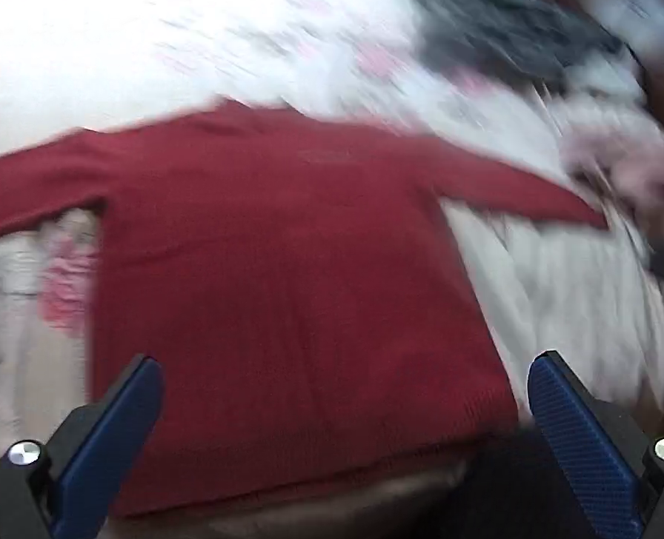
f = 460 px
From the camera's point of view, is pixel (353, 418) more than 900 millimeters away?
No

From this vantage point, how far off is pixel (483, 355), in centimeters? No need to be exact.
Roughly 54 centimeters

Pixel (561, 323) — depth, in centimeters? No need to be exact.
Roughly 60 centimeters

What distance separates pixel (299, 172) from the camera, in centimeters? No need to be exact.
Roughly 66 centimeters

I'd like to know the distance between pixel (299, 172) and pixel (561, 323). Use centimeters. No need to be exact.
Roughly 45 centimeters

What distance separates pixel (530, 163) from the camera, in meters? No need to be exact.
Roughly 0.81 meters

